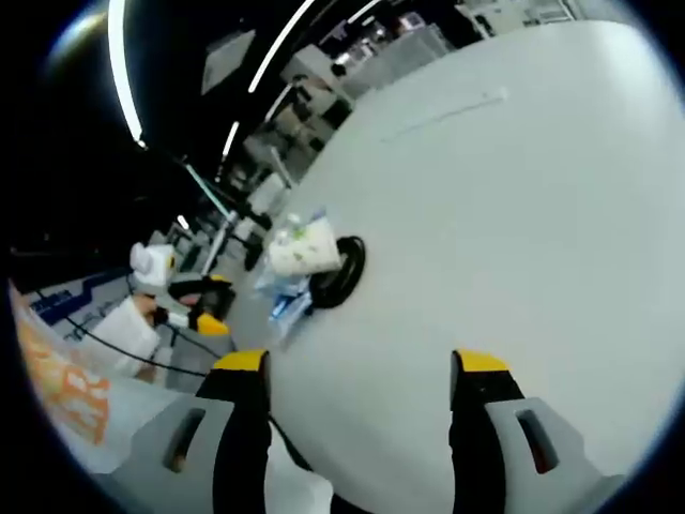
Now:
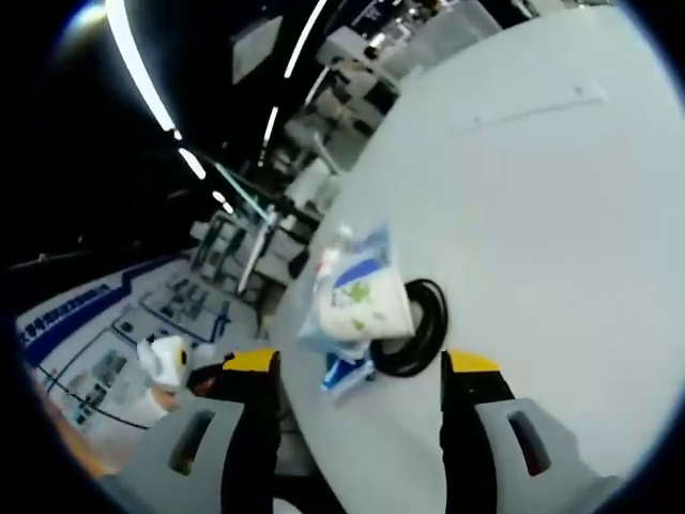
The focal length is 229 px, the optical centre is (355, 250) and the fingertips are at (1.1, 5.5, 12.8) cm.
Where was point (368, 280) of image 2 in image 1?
[307, 226]
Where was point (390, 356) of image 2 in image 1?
[322, 289]
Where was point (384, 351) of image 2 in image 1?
[319, 286]
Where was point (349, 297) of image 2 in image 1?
[291, 237]
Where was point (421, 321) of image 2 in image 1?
[345, 261]
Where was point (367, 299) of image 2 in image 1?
[304, 237]
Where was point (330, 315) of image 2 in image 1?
[278, 251]
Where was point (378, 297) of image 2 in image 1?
[313, 237]
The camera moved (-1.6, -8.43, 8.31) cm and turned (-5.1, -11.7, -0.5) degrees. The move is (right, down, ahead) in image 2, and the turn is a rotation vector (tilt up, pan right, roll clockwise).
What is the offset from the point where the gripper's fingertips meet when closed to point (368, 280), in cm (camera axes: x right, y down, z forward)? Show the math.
In image 1: (307, 226)
Lens distortion: small
With the camera's turn undone = (307, 226) rotated by (5.1, 11.7, 0.5) degrees = (354, 206)
Parallax in y = 206 − 280 = -74 px
Pixels from centre = 206 − 250 = -44 px
Depth = (focal length × move down − pixels from centre × move ahead) / parallax = (229 × (-8.43) − (-44) × 8.31) / (-74) = (-1930.47 − (-365.64)) / (-74) = -1564.83 / (-74) = 21.1 cm
Right of the camera = (x − centre x) × depth / focal length = (368 − 355) × 21.1 / 229 = 1.2 cm
Down from the camera = (y − centre y) × depth / focal length = (280 − 250) × 21.1 / 229 = 2.8 cm
Offset = (right, down, depth) − fingertips = (1.2, 2.8, 21.1) − (1.1, 5.5, 12.8) = (0.1, -2.7, 8.3) cm
Between the fingers? no
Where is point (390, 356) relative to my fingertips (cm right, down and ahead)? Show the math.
In image 1: (322, 289)
Lens distortion: too large to triangulate
Depth by eye ≈ 21.6 cm
Right of the camera ≈ 3.6 cm
Down from the camera ≈ 10.9 cm
Offset = (right, down, depth) − fingertips = (3.6, 10.9, 21.6) − (1.1, 5.5, 12.8) = (2.5, 5.4, 8.8) cm
Between the fingers? no
